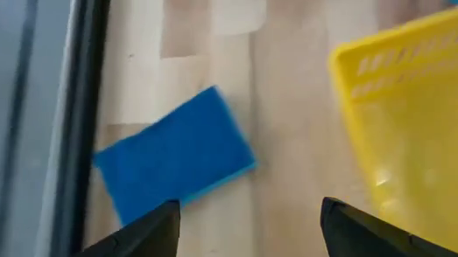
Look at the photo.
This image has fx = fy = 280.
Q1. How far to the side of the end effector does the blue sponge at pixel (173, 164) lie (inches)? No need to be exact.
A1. left 2

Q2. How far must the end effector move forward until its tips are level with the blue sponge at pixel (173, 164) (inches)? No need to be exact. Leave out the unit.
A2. 3

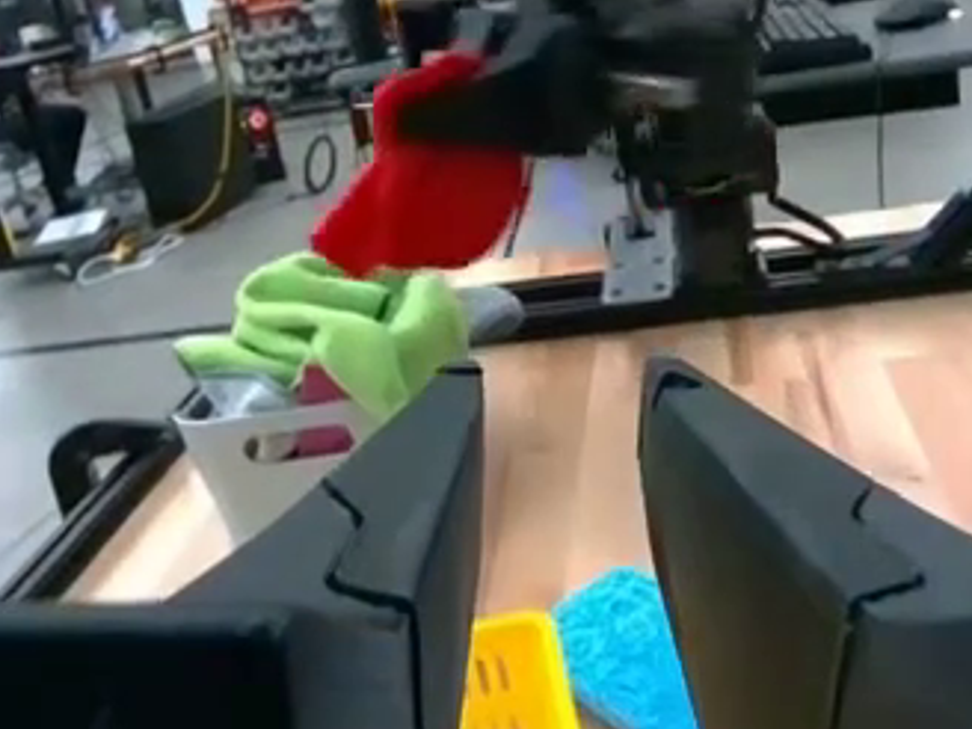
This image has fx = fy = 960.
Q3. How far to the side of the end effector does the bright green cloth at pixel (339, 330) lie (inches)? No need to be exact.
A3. left 3

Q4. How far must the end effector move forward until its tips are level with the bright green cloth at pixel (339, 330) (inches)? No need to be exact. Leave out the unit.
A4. 13

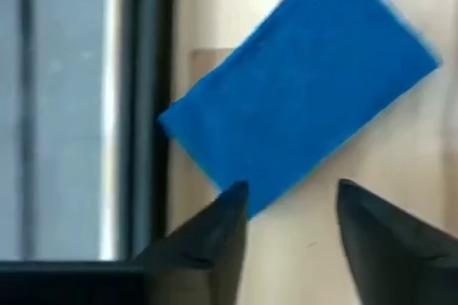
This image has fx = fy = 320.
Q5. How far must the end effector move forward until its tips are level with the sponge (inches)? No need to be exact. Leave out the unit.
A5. 1

